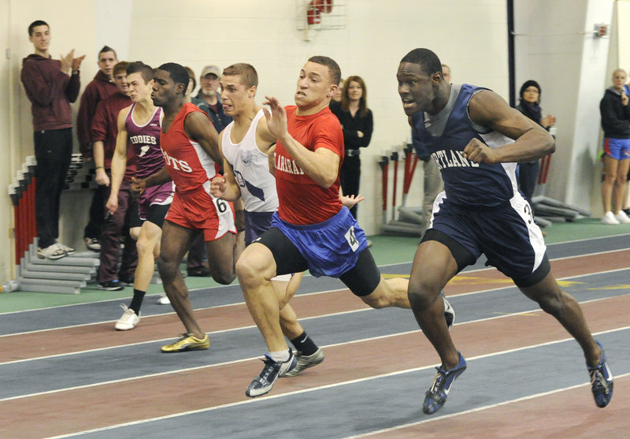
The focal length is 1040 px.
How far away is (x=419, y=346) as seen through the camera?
24.8 ft

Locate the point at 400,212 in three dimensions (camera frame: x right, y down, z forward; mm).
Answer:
(1221, -101, 14820)

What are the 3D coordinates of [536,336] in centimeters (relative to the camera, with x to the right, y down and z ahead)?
(167, 88, 781)

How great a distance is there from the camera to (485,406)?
19.1 ft

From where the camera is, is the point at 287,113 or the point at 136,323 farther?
the point at 136,323

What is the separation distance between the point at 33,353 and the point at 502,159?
14.0 feet

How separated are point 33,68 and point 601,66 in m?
9.46

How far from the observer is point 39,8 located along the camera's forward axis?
11.0 meters

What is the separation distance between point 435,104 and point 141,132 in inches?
164

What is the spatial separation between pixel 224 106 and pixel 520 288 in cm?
240

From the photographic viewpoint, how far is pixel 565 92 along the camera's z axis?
640 inches

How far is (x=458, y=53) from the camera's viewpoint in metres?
15.7

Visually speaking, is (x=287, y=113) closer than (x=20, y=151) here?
Yes

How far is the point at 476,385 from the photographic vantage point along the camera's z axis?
6309 millimetres

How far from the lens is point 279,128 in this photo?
5.51 m

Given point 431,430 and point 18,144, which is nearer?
point 431,430

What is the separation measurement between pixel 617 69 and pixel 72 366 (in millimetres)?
10985

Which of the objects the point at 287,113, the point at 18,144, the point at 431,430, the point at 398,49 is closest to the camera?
the point at 431,430

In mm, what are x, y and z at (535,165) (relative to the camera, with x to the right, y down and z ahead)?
(3091, -763, 14562)

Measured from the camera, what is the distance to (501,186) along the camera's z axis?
218 inches

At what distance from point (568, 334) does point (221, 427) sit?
336cm

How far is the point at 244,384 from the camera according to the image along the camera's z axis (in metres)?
6.54

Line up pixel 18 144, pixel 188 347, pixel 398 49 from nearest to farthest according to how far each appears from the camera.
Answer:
pixel 188 347, pixel 18 144, pixel 398 49
